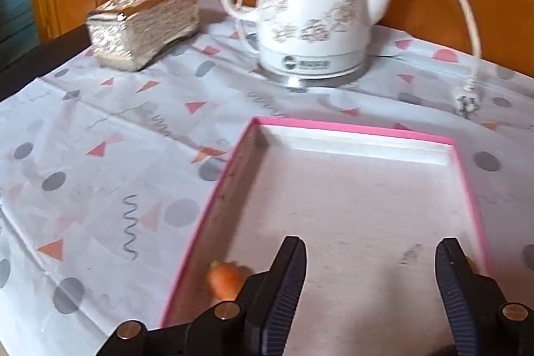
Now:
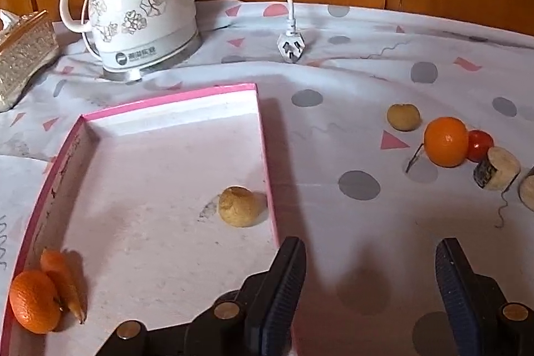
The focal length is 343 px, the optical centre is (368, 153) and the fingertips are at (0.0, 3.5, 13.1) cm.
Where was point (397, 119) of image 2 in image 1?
out of view
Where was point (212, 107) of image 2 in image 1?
[404, 149]
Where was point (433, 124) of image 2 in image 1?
out of view
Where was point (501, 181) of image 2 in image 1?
out of view
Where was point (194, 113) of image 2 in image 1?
[382, 150]
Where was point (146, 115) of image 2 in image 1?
[331, 137]
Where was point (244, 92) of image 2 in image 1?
[442, 145]
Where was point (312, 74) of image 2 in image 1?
[488, 137]
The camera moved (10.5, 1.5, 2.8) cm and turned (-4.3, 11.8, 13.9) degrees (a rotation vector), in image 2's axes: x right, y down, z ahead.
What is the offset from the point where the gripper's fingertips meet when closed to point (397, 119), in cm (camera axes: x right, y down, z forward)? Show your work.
Same point in image 1: out of view, so can't triangulate
Depth ≈ 30.1 cm
Right of the camera = (x − centre x) × depth ÷ focal length = (397 − 368) × 30.1 ÷ 343 = 2.5 cm
Down from the camera = (y − centre y) × depth ÷ focal length = (119 − 153) × 30.1 ÷ 343 = -3.0 cm
From the fingertips = (right, down, depth) − fingertips = (2.5, -3.0, 30.1) − (0.0, 3.5, 13.1) = (2.5, -6.5, 17.0) cm
Between the fingers? no
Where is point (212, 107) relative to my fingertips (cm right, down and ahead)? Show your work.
Same point in image 1: (404, 149)
Lens distortion: too large to triangulate
Depth ≈ 28.5 cm
Right of the camera ≈ -14.1 cm
Down from the camera ≈ -4.2 cm
From the fingertips = (right, down, depth) − fingertips = (-14.1, -4.2, 28.5) − (0.0, 3.5, 13.1) = (-14.1, -7.7, 15.4) cm
Between the fingers? no
